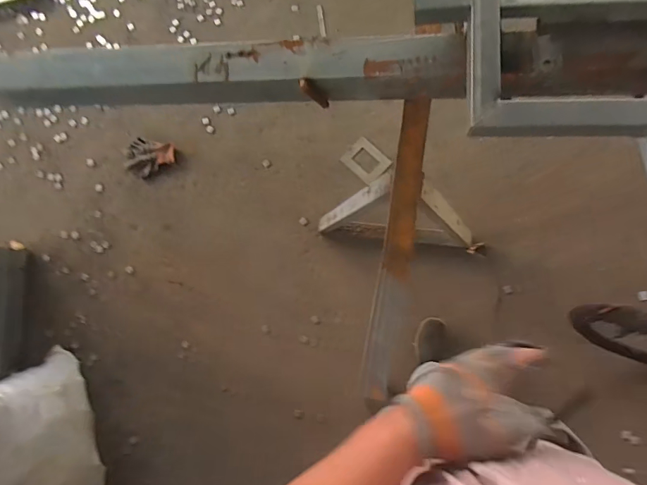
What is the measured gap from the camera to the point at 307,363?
1.355 metres

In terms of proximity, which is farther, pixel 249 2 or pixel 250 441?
pixel 249 2

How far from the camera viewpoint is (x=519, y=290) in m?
1.314

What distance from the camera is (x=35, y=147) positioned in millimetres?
1468

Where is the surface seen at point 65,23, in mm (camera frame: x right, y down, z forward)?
(-929, -787, 1527)

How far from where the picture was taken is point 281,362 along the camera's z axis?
1.361 m

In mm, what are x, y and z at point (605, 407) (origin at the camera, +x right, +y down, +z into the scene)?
(833, 485, 1252)

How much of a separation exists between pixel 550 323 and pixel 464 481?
3.574 ft

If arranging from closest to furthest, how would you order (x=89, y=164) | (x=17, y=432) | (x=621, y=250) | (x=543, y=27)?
(x=543, y=27)
(x=17, y=432)
(x=621, y=250)
(x=89, y=164)

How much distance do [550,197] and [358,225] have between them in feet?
1.894

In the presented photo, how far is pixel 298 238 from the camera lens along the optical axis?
1.388m

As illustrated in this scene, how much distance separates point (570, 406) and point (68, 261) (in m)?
1.666

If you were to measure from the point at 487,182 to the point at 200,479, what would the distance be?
1327mm

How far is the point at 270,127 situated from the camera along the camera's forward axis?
142.3 cm

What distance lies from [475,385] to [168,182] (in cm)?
129.7

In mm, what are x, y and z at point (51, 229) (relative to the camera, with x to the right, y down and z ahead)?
(-913, -44, 1426)

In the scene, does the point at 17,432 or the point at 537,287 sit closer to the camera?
the point at 17,432

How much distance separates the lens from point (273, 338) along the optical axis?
1.371m

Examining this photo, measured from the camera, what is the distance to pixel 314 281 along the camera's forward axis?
1.375m

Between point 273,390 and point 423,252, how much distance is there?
0.649 metres

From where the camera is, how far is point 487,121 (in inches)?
23.64

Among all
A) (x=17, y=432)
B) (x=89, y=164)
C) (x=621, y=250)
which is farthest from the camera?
(x=89, y=164)

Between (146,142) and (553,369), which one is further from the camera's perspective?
(146,142)
